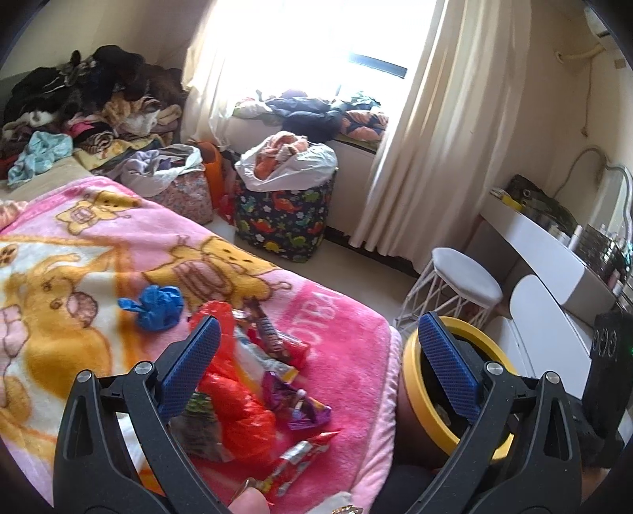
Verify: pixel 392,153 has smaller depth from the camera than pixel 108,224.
No

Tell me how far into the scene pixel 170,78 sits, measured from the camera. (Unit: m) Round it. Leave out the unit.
1.19

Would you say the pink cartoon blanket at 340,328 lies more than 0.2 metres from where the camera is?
Yes

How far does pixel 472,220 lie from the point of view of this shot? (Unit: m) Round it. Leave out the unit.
1.21

